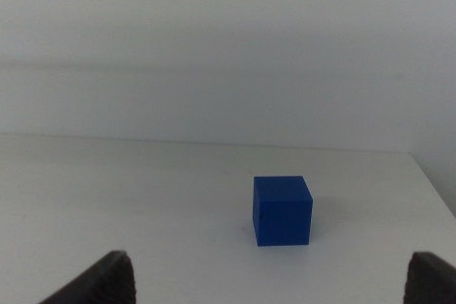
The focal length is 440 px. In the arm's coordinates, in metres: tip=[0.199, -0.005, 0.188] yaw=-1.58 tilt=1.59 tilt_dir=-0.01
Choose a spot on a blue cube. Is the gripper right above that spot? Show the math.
Blue cube: pixel (280, 210)
Going straight down, the gripper lands: below the image
Gap right in the image: about 0.023 m
Gap up in the image: about 0.276 m
Image right, in the arm's axes = (cos(yaw), sin(yaw)) = (cos(-1.58), sin(-1.58)) = (-0.009, -1.000)
Image up, in the arm's axes = (-sin(yaw), cos(yaw)) = (1.000, -0.009)
Move = gap right * image right + gap up * image up = 0.023 * (-0.009, -1.000) + 0.276 * (1.000, -0.009) = (0.276, -0.025) m
New position = tip + move = (0.199, -0.005) + (0.276, -0.025) = (0.475, -0.030) m
Length of the move = sqrt(0.276^2 + (-0.025)^2) = 0.277 m
Lined up (within 0.02 m)? 0.277 >= 0.02, so no
